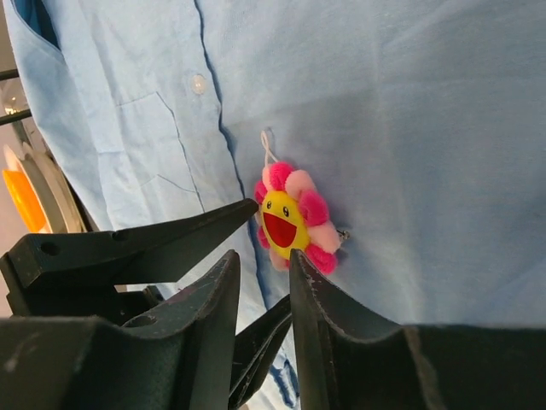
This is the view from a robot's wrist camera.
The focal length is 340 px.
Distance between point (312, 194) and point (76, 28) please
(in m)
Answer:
0.302 meters
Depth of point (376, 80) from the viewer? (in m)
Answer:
0.136 meters
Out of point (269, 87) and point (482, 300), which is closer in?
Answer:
Point (482, 300)
